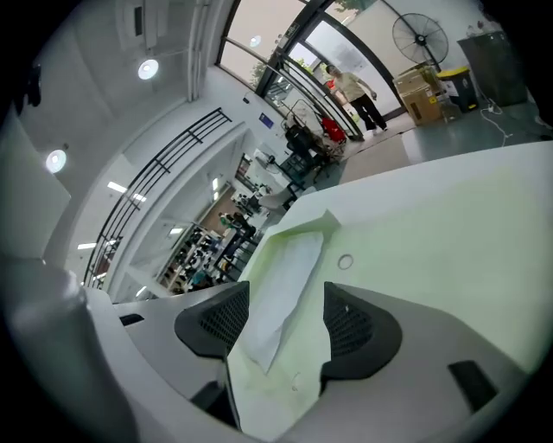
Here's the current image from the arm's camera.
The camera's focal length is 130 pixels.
Q: Pick the farther one: the surface at (177, 166) or the surface at (239, 113). Tell me briefly.
A: The surface at (239, 113), it's more distant.
Q: Estimate the camera's range to the surface at (222, 204). Tell me briefly.
A: Looks like 18.3 feet.
Q: Which of the surface at (197, 158) and the surface at (351, 147) is the camera farther from? Tell me briefly.
A: I think the surface at (197, 158).
Q: How far is the surface at (351, 147) located from the surface at (239, 113)? Tell me briefly.
A: Around 11.2 feet.
Q: Find the depth of the surface at (189, 267). Tell me briefly.
A: About 9.9 feet from the camera.
Q: Report the depth value at the surface at (270, 127). Tell me briefly.
A: 10.8 feet.
Q: Say how far the surface at (177, 166) is from the surface at (197, 158). Tell me briefly.
A: ~1.8 feet
